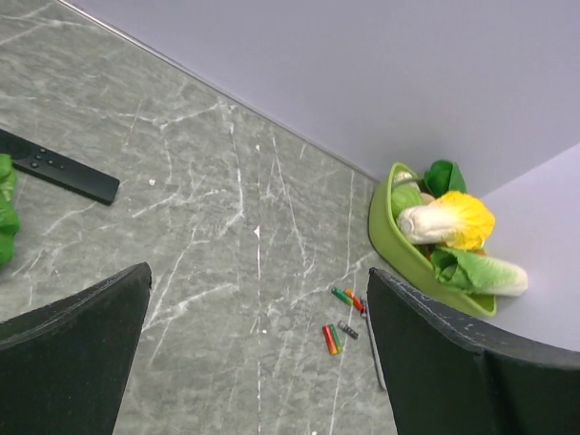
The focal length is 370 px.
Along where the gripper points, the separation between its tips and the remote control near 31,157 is 24.7 cm.
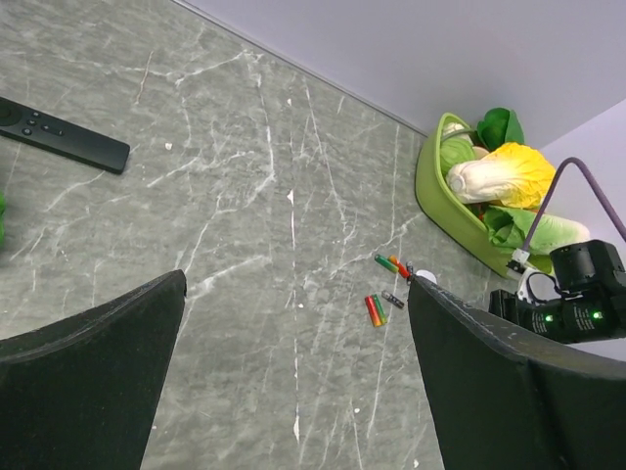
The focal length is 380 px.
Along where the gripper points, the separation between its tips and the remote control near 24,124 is 23.9 cm.
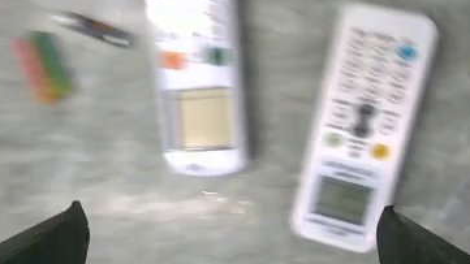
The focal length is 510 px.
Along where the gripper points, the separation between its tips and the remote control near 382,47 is 13.0 cm.
